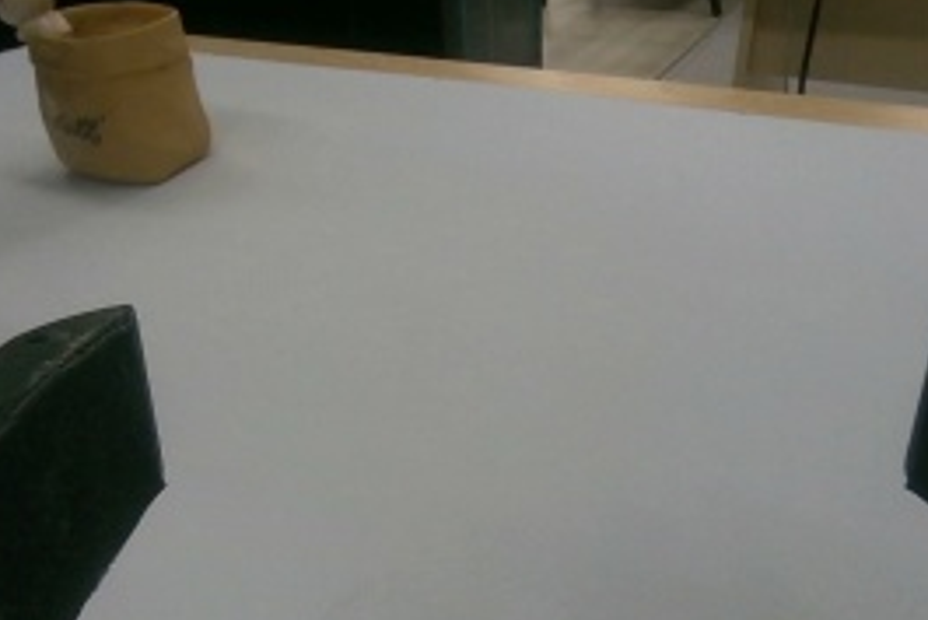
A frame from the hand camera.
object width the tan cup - 3.0 inches
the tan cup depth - 14.7 inches
